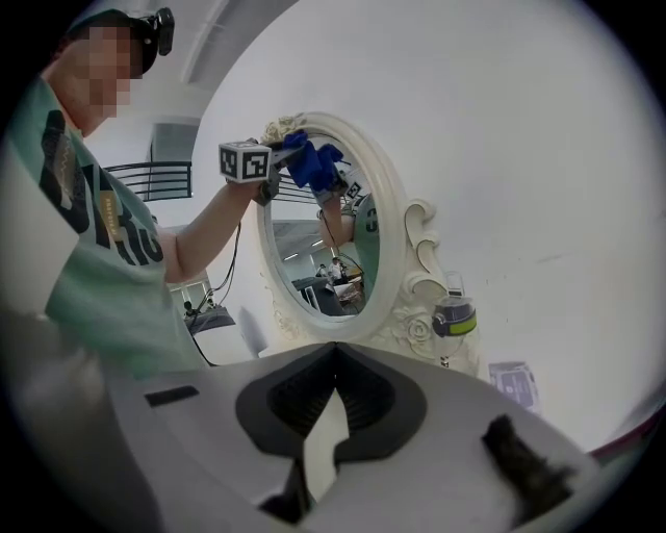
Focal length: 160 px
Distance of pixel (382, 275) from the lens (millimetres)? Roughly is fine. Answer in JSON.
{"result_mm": 297}
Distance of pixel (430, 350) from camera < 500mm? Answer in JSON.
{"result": true}
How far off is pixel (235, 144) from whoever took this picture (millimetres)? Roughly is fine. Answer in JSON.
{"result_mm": 220}
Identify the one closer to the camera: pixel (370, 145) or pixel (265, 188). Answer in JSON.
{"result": "pixel (370, 145)"}
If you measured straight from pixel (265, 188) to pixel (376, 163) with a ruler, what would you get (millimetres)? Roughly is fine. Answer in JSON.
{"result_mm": 251}
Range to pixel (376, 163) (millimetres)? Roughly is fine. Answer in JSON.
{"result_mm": 255}
